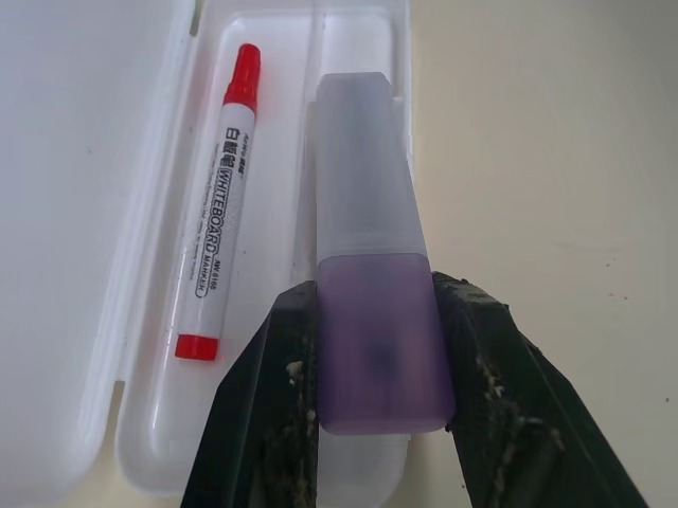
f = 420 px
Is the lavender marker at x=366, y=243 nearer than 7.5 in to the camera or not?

Yes.

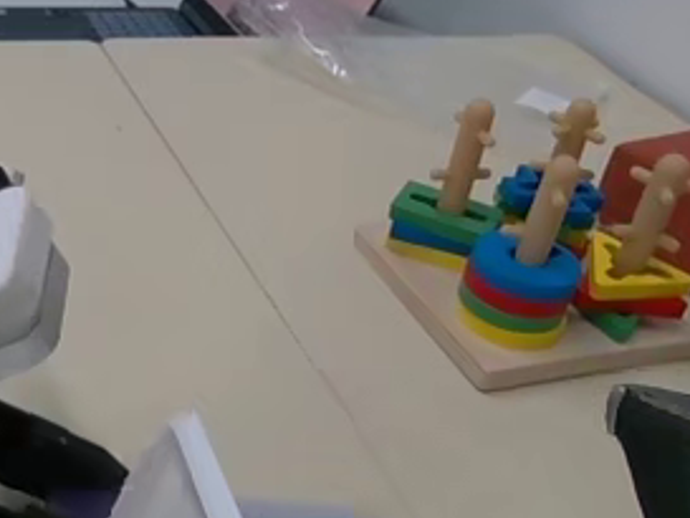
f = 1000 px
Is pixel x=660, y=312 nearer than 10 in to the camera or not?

No.

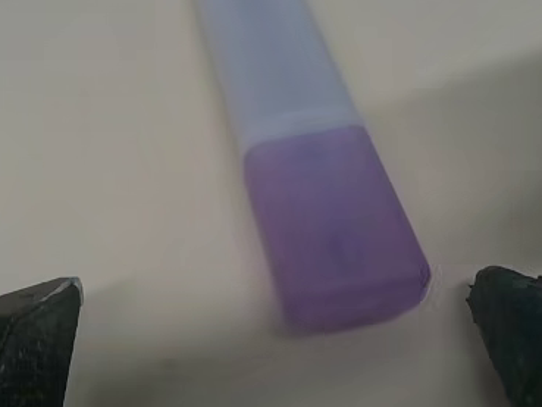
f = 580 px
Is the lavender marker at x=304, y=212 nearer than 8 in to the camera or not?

Yes.

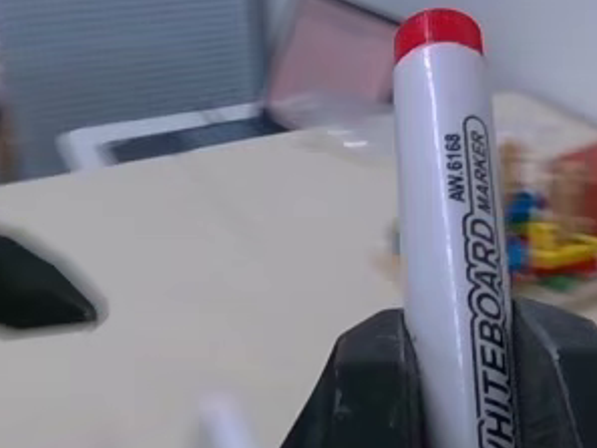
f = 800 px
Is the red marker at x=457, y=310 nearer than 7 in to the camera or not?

Yes.

